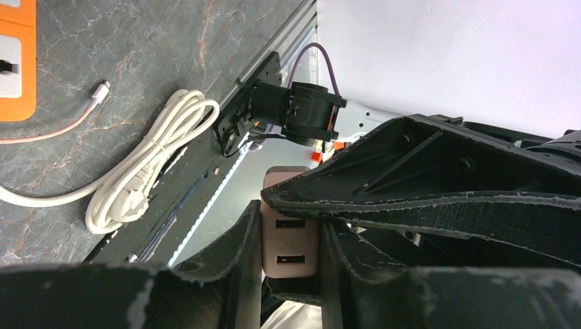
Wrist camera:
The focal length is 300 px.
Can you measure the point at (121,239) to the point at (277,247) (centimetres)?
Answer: 26.7cm or so.
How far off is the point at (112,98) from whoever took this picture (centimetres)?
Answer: The point at (112,98) sits about 26.2cm away.
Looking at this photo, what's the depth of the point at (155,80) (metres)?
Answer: Estimated at 0.300m.
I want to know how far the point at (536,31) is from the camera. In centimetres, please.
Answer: Somewhere near 52.4cm.
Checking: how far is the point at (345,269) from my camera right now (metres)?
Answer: Maybe 0.064m.
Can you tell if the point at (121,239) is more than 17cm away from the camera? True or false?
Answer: true
